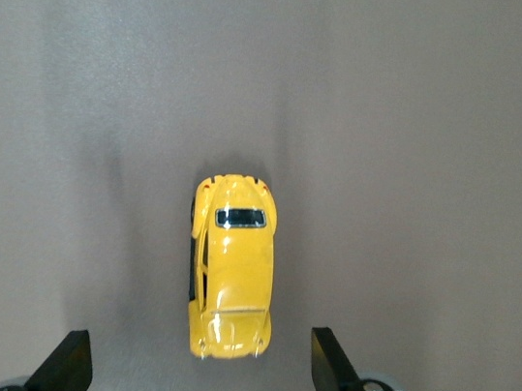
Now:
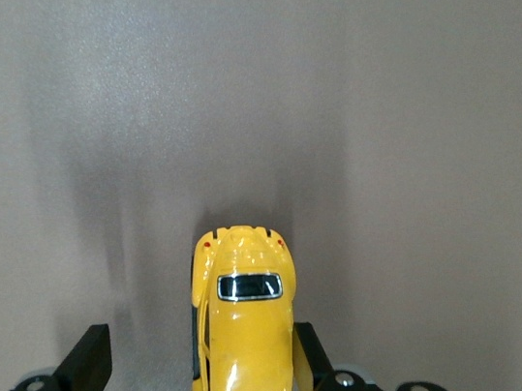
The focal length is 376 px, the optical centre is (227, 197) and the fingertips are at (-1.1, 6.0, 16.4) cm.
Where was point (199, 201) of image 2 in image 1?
[199, 155]
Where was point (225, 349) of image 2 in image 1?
[219, 265]
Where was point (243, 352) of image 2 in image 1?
[232, 268]
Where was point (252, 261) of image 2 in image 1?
[242, 199]
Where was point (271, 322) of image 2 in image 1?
[256, 246]
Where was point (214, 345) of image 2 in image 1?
[211, 262]
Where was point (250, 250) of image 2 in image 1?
[241, 191]
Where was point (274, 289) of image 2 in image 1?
[259, 221]
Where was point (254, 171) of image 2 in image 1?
[246, 130]
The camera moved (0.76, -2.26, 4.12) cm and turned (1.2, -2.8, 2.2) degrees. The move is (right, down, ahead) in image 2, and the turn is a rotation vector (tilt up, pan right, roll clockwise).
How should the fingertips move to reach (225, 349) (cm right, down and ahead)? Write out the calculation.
In image 1: (219, 265)
Lens distortion: small
Corrected for the turn = (219, 265) rotated by (-1.2, 2.8, -2.2) degrees = (240, 273)
Parallax in y = 273 - 349 = -76 px
Pixels from centre = 273 - 197 = 76 px
Depth = (focal length × move down - pixels from centre × move ahead) / parallax = (376 × (-2.26) - 76 × 4.12) / (-76) = (-849.76 - 313.12) / (-76) = -1162.88 / (-76) = 15.3 cm
Right of the camera = (x - centre x) × depth / focal length = (225 - 227) × 15.3 / 376 = -0.1 cm
Down from the camera = (y - centre y) × depth / focal length = (349 - 197) × 15.3 / 376 = 6.2 cm
From the fingertips = (right, down, depth) - fingertips = (-0.1, 6.2, 15.3) - (-1.1, 6.0, 16.4) = (1.0, 0.2, -1.1) cm
Would closing now pinch that exact spot? yes
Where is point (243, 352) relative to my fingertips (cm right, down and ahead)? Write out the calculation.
In image 1: (232, 268)
Lens distortion: small
Corrected for the turn = (232, 268) rotated by (-1.2, 2.8, -2.2) degrees = (253, 276)
Parallax in y = 276 - 352 = -76 px
Pixels from centre = 276 - 197 = 79 px
Depth = (focal length × move down - pixels from centre × move ahead) / parallax = (376 × (-2.26) - 79 × 4.12) / (-76) = (-849.76 - 325.48) / (-76) = -1175.24 / (-76) = 15.5 cm
Right of the camera = (x - centre x) × depth / focal length = (243 - 227) × 15.5 / 376 = 0.7 cm
Down from the camera = (y - centre y) × depth / focal length = (352 - 197) × 15.5 / 376 = 6.4 cm
From the fingertips = (right, down, depth) - fingertips = (0.7, 6.4, 15.5) - (-1.1, 6.0, 16.4) = (1.8, 0.4, -0.9) cm
Would closing now pinch that exact spot? yes
